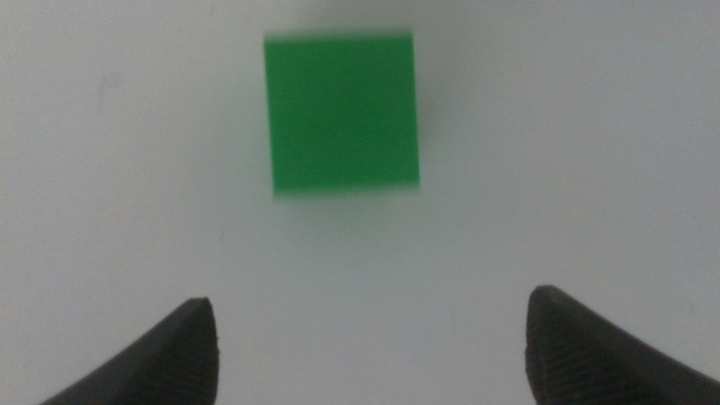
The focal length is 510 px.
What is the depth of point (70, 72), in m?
0.209
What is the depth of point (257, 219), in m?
0.220
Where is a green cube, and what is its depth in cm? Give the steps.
Location: (342, 113)
Opposite edges: (268, 117), (415, 109)
Span in the image = √((415 - 268)² + (117 - 109)²) = 147 px
Actual span ≈ 4.9 cm
Distance = focal length × actual span / span in the image = 510 × 4.9 / 147 = 17.0 cm
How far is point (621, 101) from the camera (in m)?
0.232
